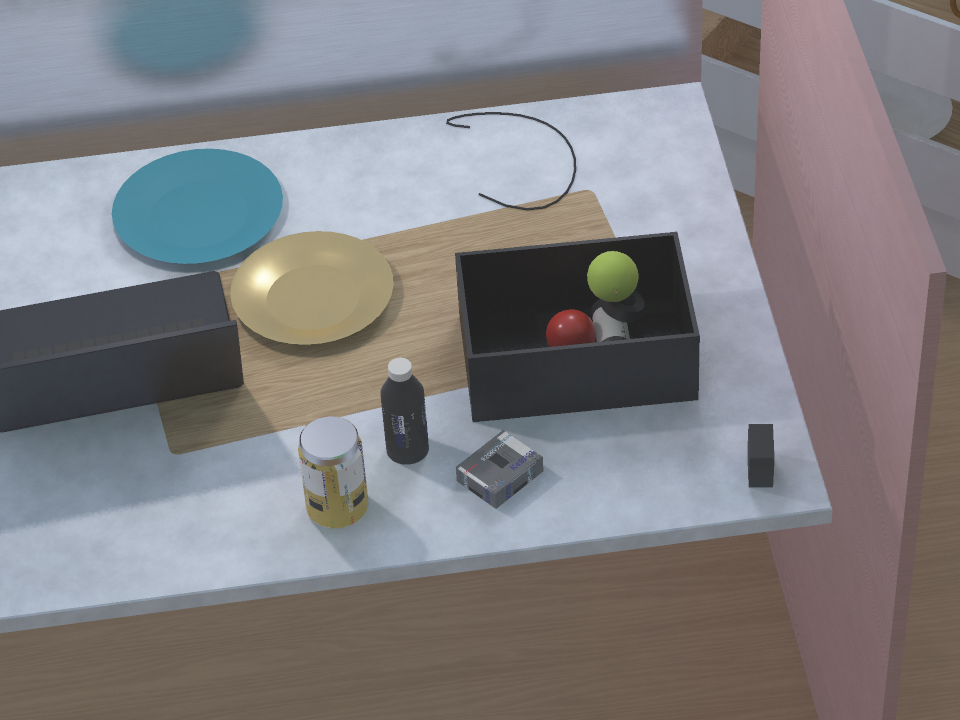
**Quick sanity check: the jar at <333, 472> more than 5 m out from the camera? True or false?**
false

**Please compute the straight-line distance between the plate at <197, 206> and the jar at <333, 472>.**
0.67 m

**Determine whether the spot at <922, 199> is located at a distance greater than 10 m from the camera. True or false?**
false

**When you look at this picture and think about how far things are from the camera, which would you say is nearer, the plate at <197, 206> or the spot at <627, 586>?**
the plate at <197, 206>

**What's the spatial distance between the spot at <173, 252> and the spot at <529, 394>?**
0.60 m

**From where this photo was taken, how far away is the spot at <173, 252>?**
3.66 m

